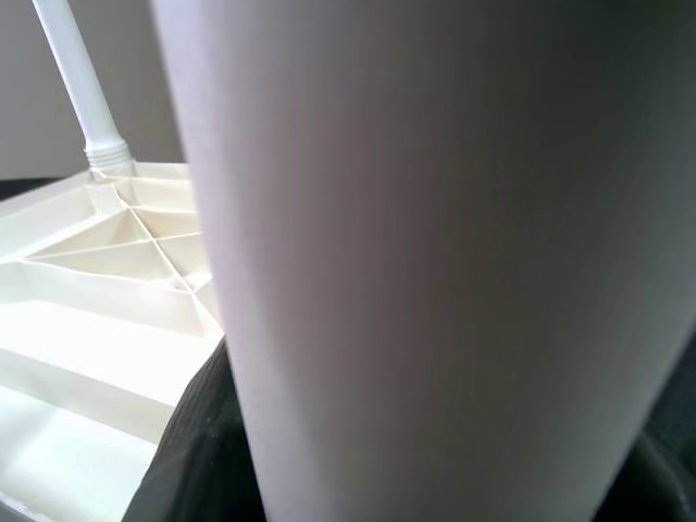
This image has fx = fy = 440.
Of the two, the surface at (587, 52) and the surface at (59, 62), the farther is the surface at (59, 62).
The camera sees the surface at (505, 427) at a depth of 5.3 cm.
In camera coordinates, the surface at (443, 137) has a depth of 4.1 cm.
